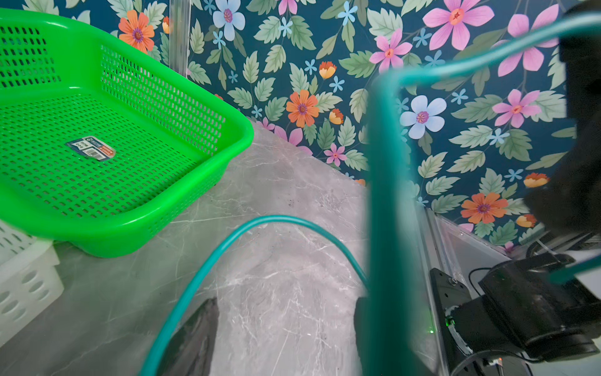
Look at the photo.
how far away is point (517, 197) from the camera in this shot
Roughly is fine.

Estimated at 0.49 meters.

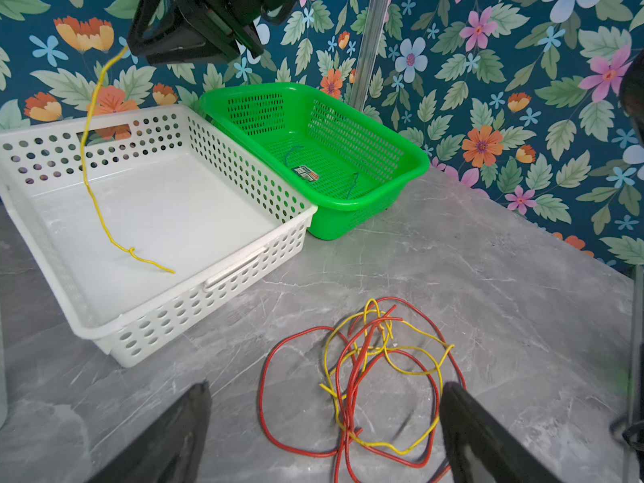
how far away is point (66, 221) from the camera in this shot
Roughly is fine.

Estimated at 0.37 meters.

